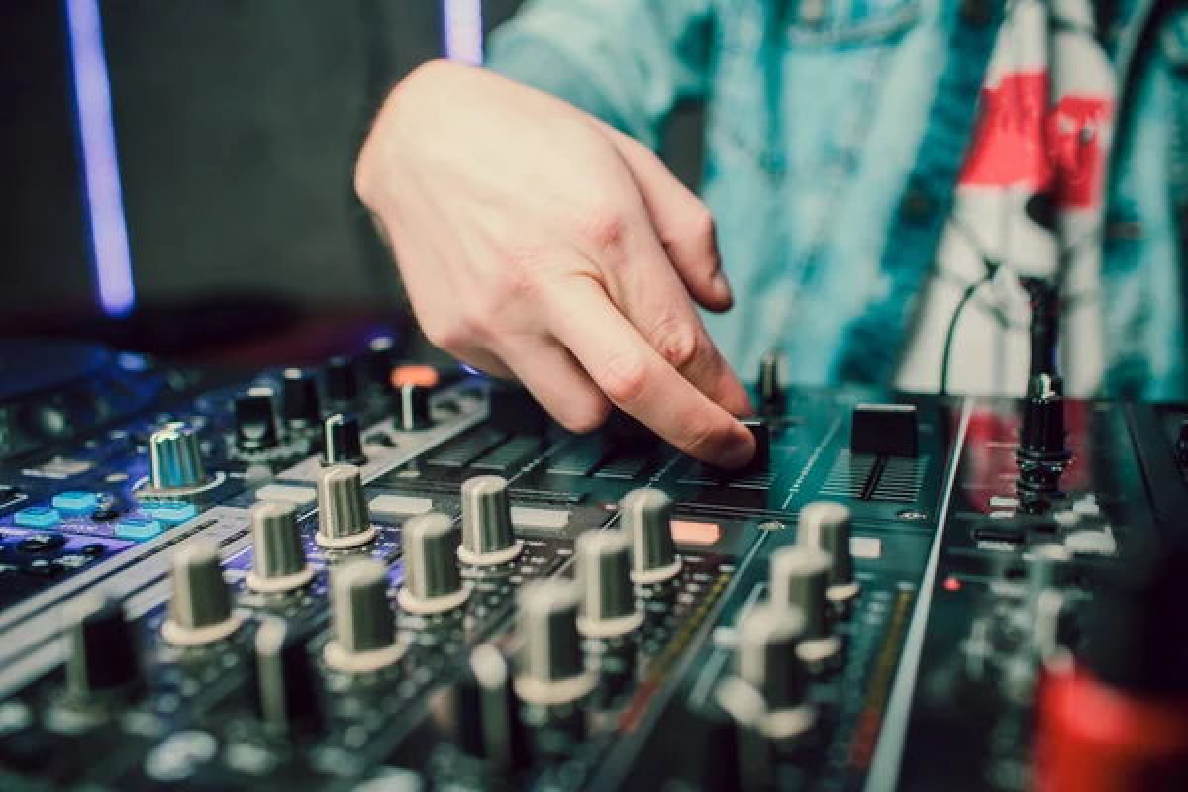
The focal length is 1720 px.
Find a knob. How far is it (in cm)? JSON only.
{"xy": [775, 668], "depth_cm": 25.7}
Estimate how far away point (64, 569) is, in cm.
32.0
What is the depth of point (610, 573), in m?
0.28
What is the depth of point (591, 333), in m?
0.38
